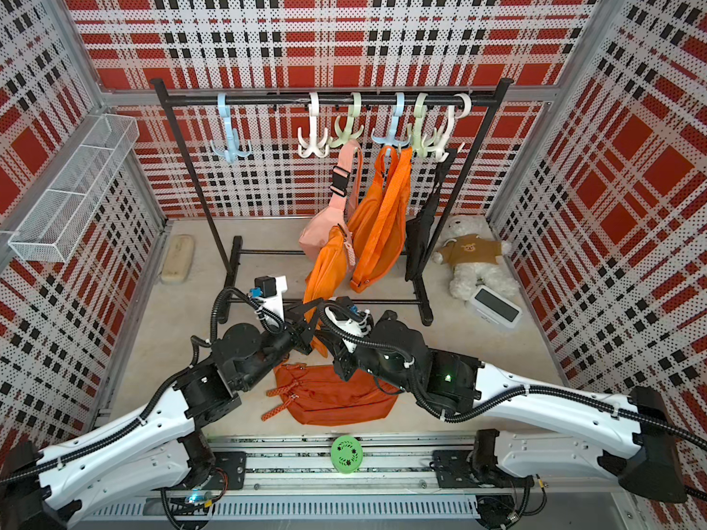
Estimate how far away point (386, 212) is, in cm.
81.3
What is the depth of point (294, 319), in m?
0.585
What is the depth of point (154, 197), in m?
1.193
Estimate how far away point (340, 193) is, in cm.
77.8
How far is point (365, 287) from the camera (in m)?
0.970
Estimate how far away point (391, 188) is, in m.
0.769
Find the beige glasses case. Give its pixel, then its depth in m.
(179, 256), 1.089 m
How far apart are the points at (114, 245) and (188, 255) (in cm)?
20.5
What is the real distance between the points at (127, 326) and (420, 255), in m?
0.837
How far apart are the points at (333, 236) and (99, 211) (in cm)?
66.2
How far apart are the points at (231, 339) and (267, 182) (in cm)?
76.3
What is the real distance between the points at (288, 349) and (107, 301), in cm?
65.5
